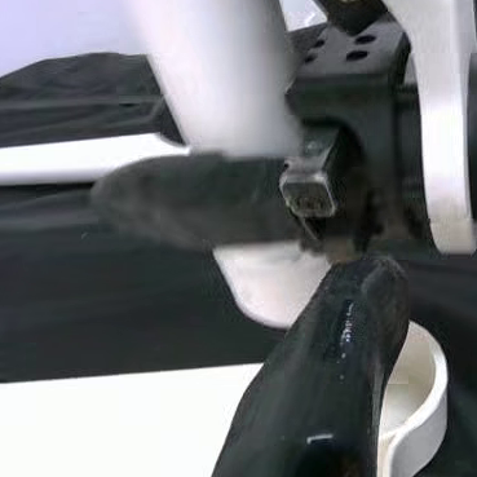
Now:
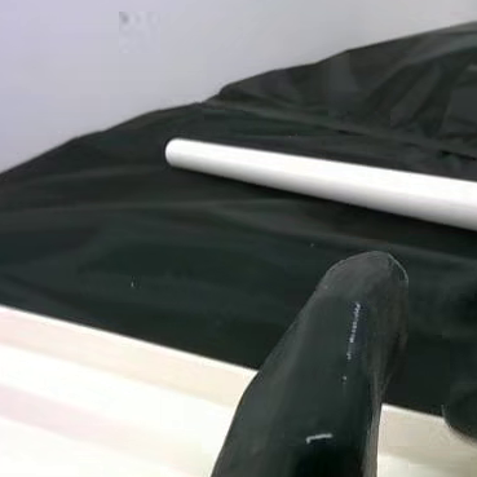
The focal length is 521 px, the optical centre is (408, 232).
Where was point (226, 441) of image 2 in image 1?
on the gripper
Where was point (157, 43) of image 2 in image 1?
out of view
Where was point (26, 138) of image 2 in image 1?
out of view
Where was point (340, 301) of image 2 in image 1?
on the gripper
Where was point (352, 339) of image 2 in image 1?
on the gripper
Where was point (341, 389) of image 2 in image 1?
on the gripper
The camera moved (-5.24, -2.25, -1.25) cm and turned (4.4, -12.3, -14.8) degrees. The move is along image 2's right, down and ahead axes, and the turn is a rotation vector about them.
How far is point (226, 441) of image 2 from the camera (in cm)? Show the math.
In image 1: it moves with the camera, so can't triangulate
Depth ≈ 6.2 cm
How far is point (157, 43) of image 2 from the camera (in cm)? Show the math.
In image 1: out of view, so can't triangulate
Depth ≈ 54.4 cm
